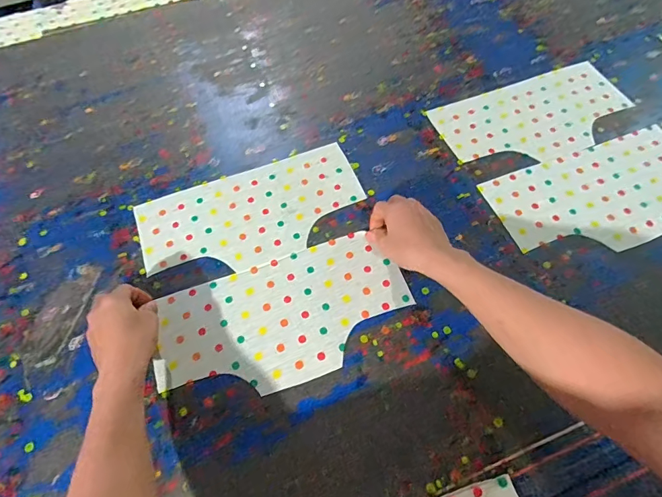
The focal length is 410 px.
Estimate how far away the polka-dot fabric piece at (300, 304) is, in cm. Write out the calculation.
Endpoints: (153, 366), (406, 281)
Real size ≈ 33.7 cm
Apparent size = √((406 - 153)² + (366 - 281)²) = 267 px
Distance = focal length · real size / apparent size = 410 · 33.7 / 267 = 51.7 cm
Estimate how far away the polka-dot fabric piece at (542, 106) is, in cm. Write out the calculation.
Endpoints: (449, 147), (623, 93)
Real size ≈ 29.8 cm
Apparent size = √((623 - 449)² + (147 - 93)²) = 182 px
Distance = focal length · real size / apparent size = 410 · 29.8 / 182 = 67.1 cm
